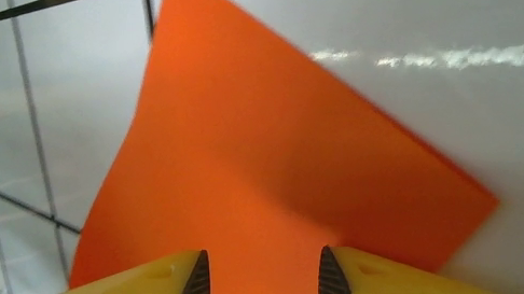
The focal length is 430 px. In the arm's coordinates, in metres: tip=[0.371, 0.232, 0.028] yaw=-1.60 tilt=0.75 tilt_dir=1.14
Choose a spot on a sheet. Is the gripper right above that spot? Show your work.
Sheet: pixel (257, 163)
Where the gripper would land: (306, 242)
Gap right in the picture ≈ -0.015 m
Gap up in the picture ≈ 0.018 m
Picture right, in the arm's axes = (cos(yaw), sin(yaw)) = (cos(-1.60), sin(-1.60)) = (-0.029, -1.000)
Picture up, in the arm's axes = (-sin(yaw), cos(yaw)) = (1.000, -0.029)
Move = gap right × picture right + gap up × picture up = -0.015 × (-0.029, -1.000) + 0.018 × (1.000, -0.029) = (0.018, 0.014) m
Goal = tip + move = (0.371, 0.232) + (0.018, 0.014) = (0.389, 0.246) m
Distance to move = √(0.018² + 0.014²) = 0.023 m
Lined up (within 0.02 m)? 0.023 ≥ 0.02, so no
